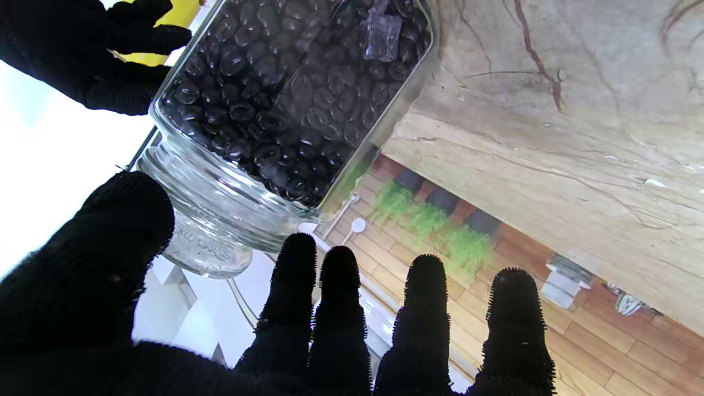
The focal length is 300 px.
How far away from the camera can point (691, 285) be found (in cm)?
23.3

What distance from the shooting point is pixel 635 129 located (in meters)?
0.135

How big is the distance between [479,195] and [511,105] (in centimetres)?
21.9

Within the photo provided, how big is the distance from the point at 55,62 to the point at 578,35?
30.2 centimetres

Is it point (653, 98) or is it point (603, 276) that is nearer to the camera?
point (653, 98)

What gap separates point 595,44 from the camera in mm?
113

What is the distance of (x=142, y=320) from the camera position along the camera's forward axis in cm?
89.3

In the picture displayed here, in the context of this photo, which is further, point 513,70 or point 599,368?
point 599,368

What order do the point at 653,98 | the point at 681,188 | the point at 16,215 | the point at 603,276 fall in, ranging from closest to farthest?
the point at 653,98 → the point at 681,188 → the point at 603,276 → the point at 16,215

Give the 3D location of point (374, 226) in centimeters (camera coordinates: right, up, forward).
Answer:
(6.3, -3.7, 60.7)

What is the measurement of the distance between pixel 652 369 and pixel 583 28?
1.713 feet

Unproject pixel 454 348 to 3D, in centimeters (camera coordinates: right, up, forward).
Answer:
(18.0, -22.7, 48.5)

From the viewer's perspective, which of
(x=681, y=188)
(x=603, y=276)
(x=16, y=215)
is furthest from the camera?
(x=16, y=215)

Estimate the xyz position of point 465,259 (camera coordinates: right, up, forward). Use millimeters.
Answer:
(214, -89, 525)

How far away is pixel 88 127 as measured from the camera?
103.3 centimetres

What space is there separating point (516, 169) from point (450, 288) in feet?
1.053

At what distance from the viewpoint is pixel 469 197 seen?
414mm

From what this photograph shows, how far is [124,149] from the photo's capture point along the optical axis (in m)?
1.123

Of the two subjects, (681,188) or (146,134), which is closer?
(681,188)

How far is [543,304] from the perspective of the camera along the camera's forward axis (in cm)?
46.7

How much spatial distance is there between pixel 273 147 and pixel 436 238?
18.76 inches

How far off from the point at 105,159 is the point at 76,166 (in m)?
0.092

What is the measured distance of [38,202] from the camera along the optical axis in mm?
1023
